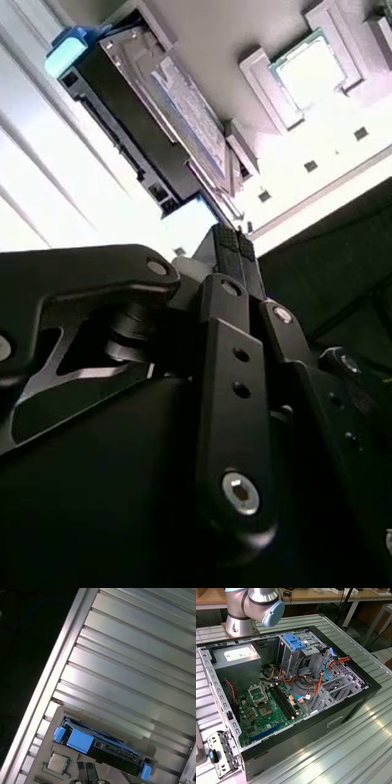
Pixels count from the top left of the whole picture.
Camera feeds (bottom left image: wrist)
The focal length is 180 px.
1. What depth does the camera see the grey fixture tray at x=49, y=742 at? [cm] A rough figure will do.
Depth: 36 centimeters.
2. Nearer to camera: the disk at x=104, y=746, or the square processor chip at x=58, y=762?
The disk, I think.
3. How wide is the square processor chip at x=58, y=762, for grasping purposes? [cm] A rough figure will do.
3 centimeters
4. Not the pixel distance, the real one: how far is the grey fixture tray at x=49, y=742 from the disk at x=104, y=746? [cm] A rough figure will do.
My estimate is 17 centimeters.
